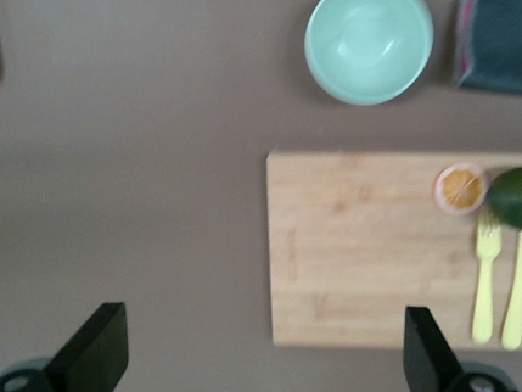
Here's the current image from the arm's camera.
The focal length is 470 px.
**Question:** Is it a move to the right to line the TCP up with the cutting board near (364,247)? (yes/no)
**Answer:** yes

**Question:** left or right of the gripper, the green bowl near (369,31)?
**Answer:** right

**Question:** Along the direction of approach, how far does the green bowl near (369,31) lie ahead of the tips (millimeters)? A rough figure will do. Digits only.
**Answer:** 345

**Question:** If the gripper moves 600 millimetres in the direction it points, is it still short of the cutting board near (364,247), or not? (yes/no)
**Answer:** no

**Question:** Would the jaws have to travel up or down in the wrist-cam image to be aimed directly at the green bowl near (369,31)?
**Answer:** up

